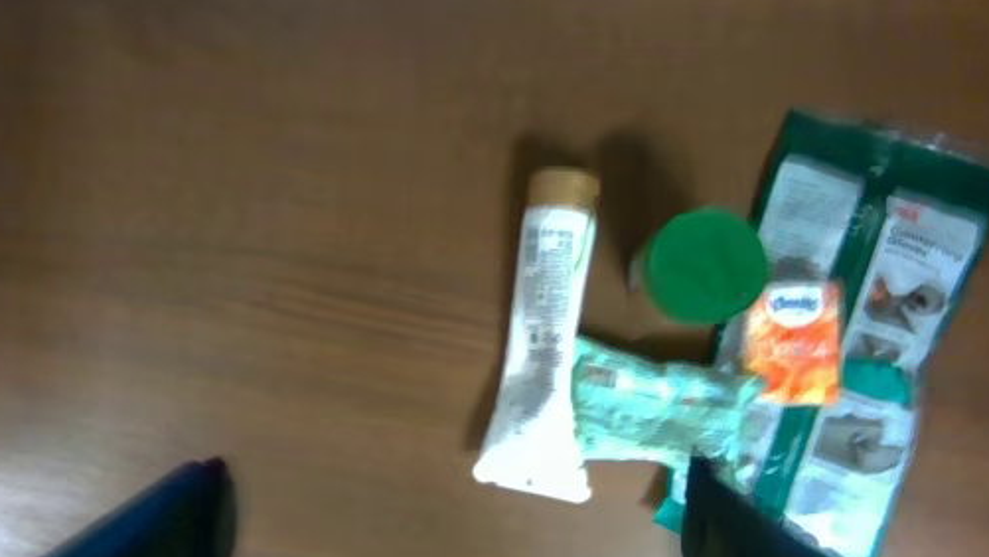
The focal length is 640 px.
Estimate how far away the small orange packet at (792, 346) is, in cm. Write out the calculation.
Actual size ≈ 7.6 cm
Edge pixels: (792, 283), (792, 403)
Apparent size = 403 - 283 = 120 px
Depth = focal length × actual size / apparent size = 640 × 7.6 / 120 = 40.5 cm
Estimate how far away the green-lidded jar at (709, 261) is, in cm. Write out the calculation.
Actual size ≈ 6.7 cm
Edge pixels: (661, 310), (746, 225)
Apparent size = √((746 - 661)² + (310 - 225)²) = 120 px
Depth = focal length × actual size / apparent size = 640 × 6.7 / 120 = 35.7 cm
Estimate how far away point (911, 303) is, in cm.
40.8
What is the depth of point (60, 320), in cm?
50.3
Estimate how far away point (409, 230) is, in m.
0.472
